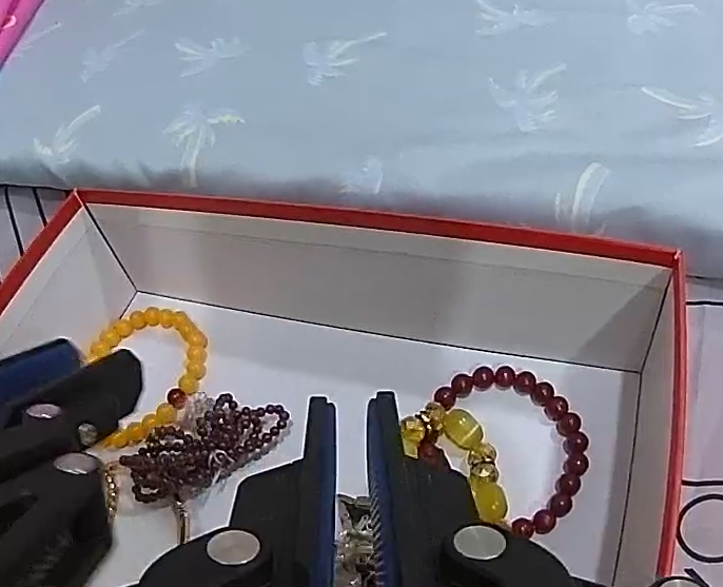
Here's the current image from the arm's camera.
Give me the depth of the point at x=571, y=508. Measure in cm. Around 19.4 centimeters.
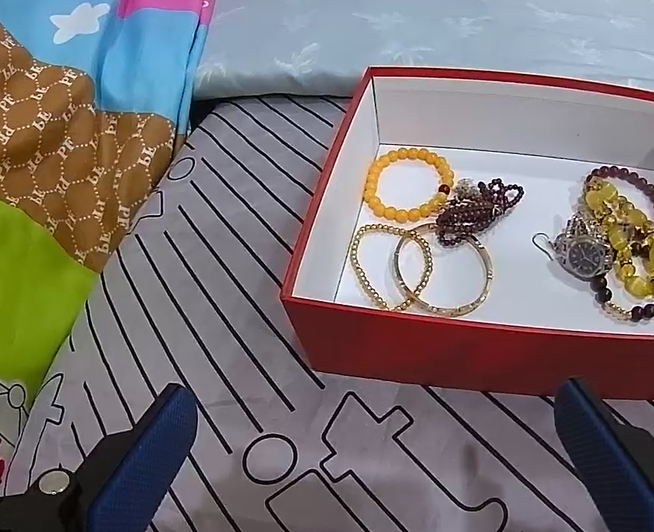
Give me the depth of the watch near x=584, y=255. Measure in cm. Around 22.2 centimeters.
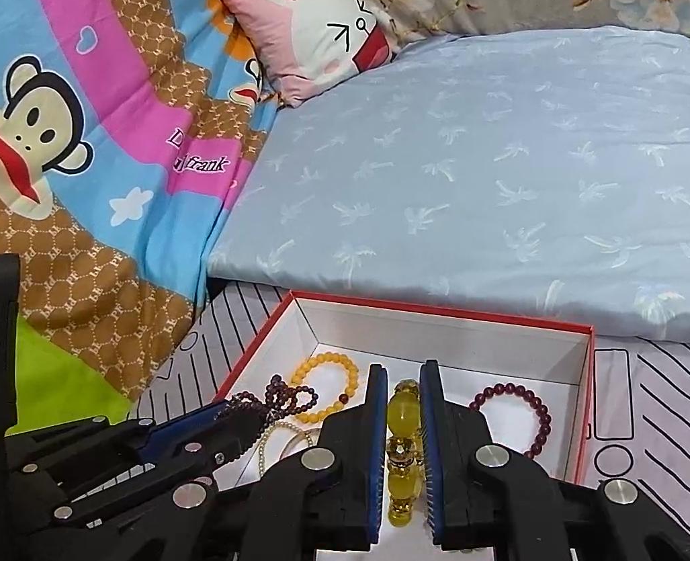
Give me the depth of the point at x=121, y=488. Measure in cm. Around 10.9 centimeters.
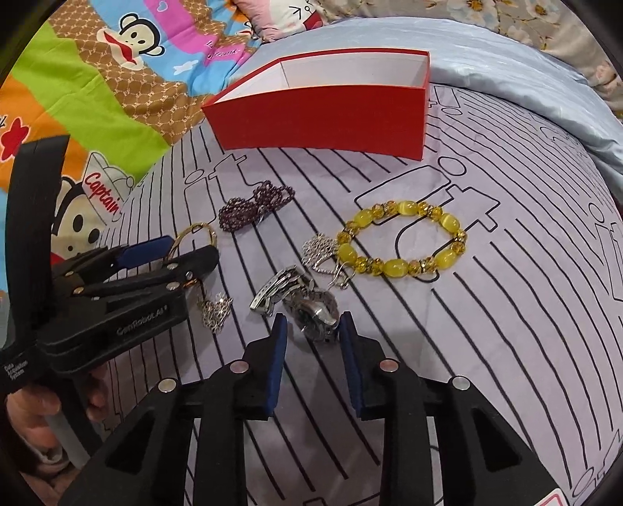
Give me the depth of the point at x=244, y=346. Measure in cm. Around 13.5 centimeters.
